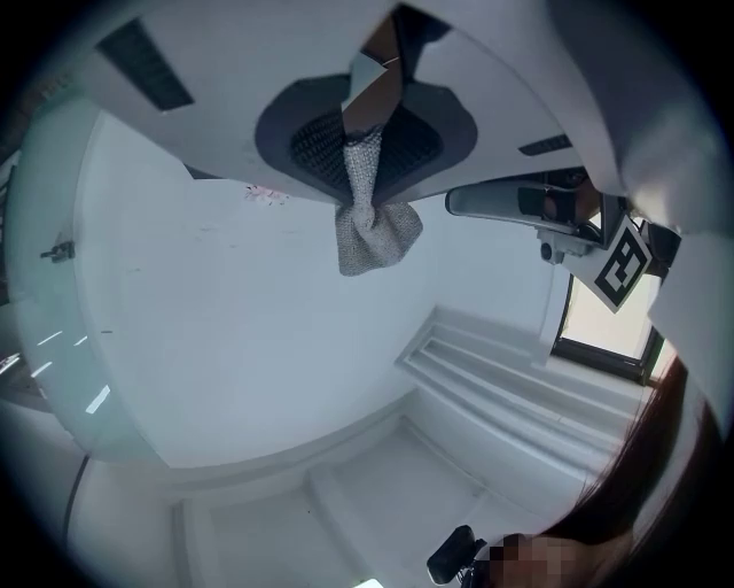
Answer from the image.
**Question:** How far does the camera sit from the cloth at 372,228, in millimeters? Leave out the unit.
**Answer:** 115

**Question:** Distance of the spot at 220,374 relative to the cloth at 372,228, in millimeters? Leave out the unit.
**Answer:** 1117

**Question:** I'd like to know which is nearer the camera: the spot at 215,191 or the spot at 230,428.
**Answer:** spot at 215,191

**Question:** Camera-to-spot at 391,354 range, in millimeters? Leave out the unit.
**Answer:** 1422

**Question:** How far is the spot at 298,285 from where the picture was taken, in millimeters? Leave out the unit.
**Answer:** 902

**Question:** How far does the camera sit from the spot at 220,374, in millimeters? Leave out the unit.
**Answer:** 733

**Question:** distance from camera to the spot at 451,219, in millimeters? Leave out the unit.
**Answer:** 1343

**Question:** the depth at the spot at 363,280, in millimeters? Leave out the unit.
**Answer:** 1124

